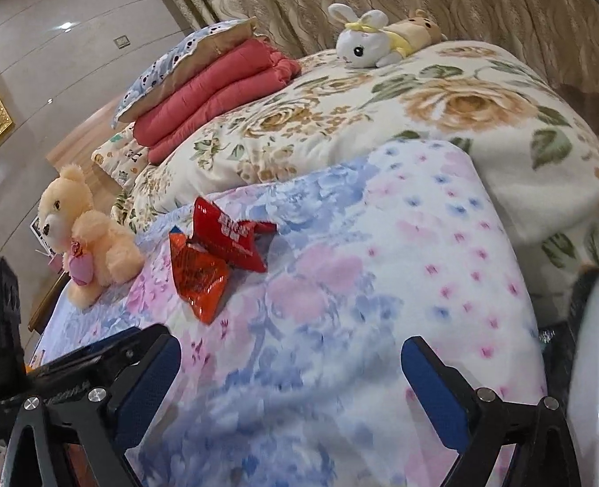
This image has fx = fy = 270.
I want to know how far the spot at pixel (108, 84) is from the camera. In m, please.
1.04
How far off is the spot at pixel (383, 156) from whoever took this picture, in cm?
28
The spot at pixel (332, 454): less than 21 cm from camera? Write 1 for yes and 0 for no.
1
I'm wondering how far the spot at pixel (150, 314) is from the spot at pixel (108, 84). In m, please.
1.53
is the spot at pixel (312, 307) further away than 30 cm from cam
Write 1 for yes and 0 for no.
0
